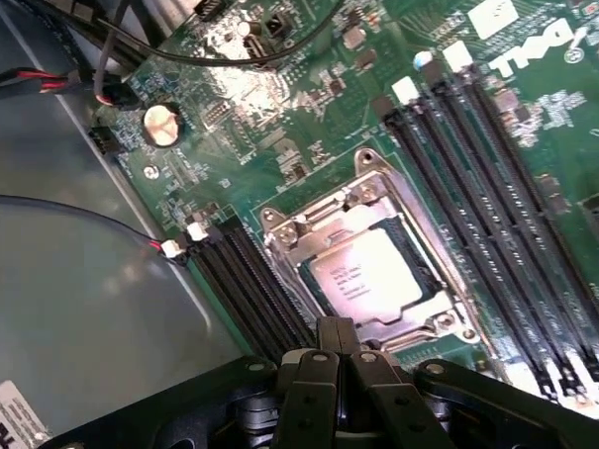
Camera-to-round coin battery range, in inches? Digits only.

7.7

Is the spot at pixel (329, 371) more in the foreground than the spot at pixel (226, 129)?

yes

